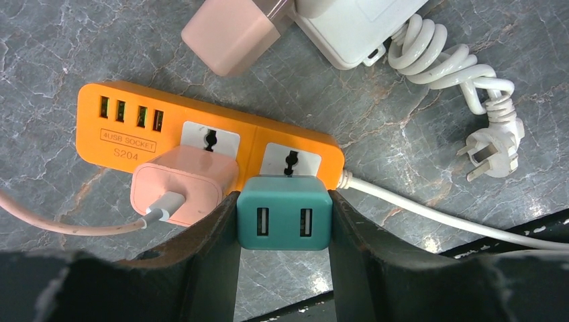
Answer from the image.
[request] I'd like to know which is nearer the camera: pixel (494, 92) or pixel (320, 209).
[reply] pixel (320, 209)
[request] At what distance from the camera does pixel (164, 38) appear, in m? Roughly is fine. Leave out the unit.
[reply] 0.18
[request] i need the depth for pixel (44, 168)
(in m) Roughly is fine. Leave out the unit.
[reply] 0.21
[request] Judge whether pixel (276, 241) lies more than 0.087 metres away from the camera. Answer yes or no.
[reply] Yes
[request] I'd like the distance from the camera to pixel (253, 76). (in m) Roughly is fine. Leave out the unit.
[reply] 0.19
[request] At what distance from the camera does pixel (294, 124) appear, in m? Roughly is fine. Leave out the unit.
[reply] 0.20
